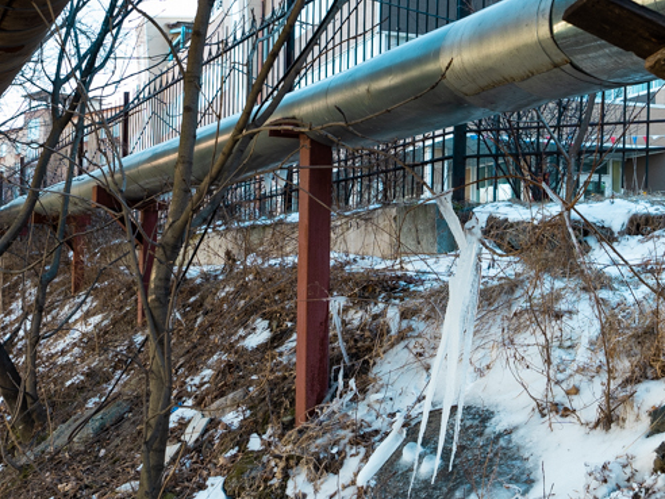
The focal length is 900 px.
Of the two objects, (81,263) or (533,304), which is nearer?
(533,304)

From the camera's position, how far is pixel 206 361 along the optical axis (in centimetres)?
602

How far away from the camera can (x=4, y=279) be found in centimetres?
1113

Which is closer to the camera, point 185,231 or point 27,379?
point 185,231

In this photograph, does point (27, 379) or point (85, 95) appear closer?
point (85, 95)

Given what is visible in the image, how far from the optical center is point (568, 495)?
3.38 m

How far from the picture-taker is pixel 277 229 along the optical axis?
24.5ft

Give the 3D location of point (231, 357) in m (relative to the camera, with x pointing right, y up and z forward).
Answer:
(-0.62, -0.67, 5.79)

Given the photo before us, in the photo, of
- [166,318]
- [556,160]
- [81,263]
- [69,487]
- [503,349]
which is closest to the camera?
[166,318]

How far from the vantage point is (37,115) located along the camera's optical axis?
7.04 meters

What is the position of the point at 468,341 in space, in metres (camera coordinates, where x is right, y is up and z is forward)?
(0.63, -0.42, 4.15)

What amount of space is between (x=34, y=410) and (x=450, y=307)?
12.5 ft

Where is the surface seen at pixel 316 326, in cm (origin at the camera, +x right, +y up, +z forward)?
(-7, -39, 472)

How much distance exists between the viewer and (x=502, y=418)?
4113 millimetres

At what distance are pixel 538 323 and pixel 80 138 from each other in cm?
232

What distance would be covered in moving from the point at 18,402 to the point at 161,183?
1741 millimetres

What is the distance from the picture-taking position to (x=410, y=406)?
440 cm

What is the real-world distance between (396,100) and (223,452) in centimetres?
216

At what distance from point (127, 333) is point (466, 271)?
175 inches

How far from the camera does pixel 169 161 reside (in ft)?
19.7

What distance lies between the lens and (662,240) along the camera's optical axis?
5.07m

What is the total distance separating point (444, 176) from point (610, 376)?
3.53m

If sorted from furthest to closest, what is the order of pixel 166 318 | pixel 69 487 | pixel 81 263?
pixel 81 263 → pixel 69 487 → pixel 166 318
